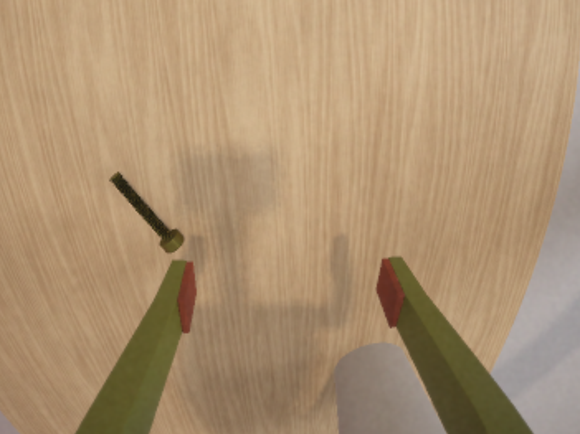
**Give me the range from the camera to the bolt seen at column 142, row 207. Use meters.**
0.170

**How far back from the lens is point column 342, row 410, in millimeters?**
216

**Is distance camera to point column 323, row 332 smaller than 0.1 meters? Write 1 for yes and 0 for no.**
0

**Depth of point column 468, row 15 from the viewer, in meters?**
0.147

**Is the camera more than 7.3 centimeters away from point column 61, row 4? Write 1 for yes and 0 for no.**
1

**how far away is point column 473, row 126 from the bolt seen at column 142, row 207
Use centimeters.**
15.6

